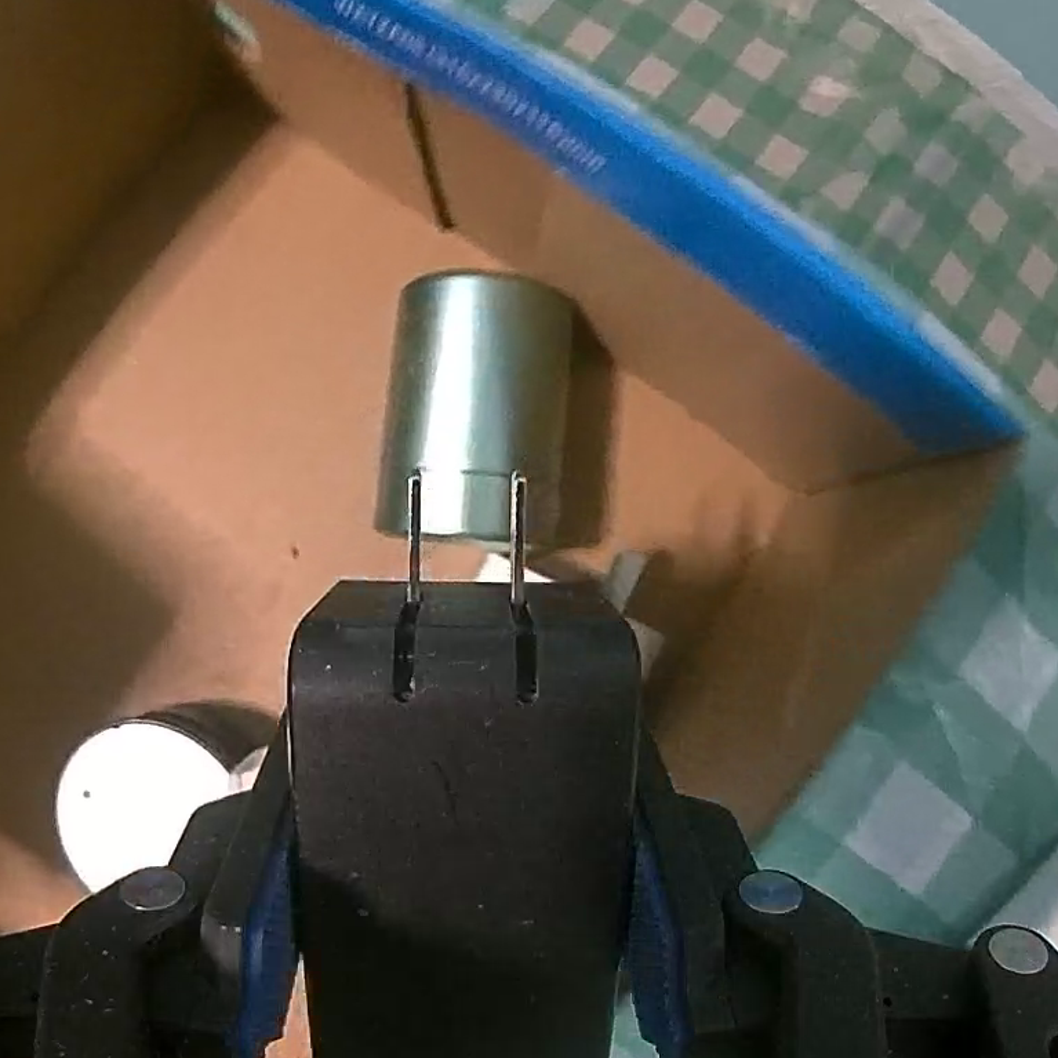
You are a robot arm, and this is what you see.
To get the black two-prong power adapter at pixel (458, 840) over to the cylinder at pixel (479, 406), would it have to move closer to the camera or farther from the camera?
Answer:
Farther
For reaching the black two-prong power adapter at pixel (458, 840), does the cylinder at pixel (479, 406) go up or down in the picture?
Answer:
Down
Is the cylinder at pixel (479, 406) less than 0.1 meters wide from edge to edge? True or false?
Answer:
True
